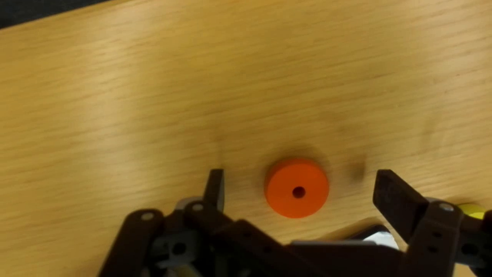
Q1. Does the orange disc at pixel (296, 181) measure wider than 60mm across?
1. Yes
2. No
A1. 2

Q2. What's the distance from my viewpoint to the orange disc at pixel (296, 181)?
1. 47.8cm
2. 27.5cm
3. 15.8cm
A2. 3

